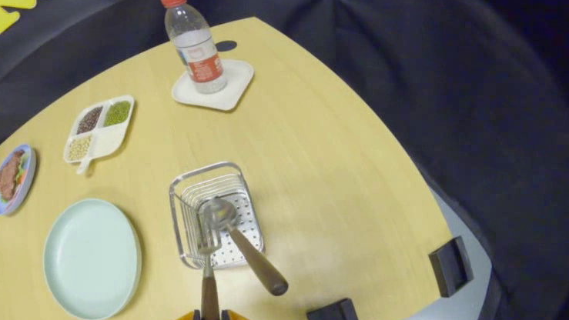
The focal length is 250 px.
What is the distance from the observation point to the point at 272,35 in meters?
0.538

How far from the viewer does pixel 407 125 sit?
87.0cm

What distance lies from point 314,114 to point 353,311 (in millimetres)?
315

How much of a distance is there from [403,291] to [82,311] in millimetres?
446

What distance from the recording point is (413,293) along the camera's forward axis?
235 mm

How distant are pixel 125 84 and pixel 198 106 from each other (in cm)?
25.1

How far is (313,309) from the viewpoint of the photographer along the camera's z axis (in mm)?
231

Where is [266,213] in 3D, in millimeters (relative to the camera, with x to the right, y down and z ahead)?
(-21, 75, 298)

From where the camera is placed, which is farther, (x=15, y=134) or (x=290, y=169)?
(x=15, y=134)

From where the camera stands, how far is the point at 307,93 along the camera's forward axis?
0.413 m

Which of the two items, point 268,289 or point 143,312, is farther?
point 143,312

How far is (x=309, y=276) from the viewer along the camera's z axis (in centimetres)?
25.4

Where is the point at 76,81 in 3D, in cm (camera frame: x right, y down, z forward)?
(-64.9, -35.7, 57.9)

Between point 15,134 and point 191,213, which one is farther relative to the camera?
point 15,134

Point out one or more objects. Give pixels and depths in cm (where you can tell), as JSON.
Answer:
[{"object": "white square coaster", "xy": [232, 85], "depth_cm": 42.2}, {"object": "pale green plate", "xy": [92, 258], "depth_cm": 25.1}, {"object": "wire cutlery holder", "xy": [193, 188]}, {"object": "light wooden table", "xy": [336, 177], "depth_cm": 32.5}, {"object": "spoon", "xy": [237, 235]}, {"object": "clear water bottle", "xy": [195, 42]}]

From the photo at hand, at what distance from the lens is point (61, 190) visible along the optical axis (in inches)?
12.69

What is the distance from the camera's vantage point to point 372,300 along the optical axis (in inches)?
9.25

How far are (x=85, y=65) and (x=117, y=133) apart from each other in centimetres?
49.3
